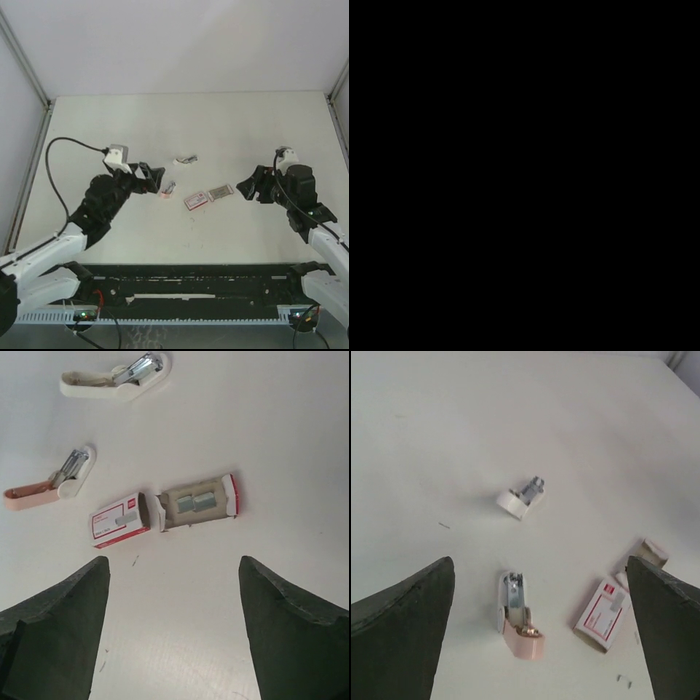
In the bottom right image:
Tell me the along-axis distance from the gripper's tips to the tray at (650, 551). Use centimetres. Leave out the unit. 14.3
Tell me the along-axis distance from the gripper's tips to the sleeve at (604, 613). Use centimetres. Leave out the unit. 4.9
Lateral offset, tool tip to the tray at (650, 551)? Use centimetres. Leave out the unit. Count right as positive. 13.4
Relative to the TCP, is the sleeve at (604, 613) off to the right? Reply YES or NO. YES
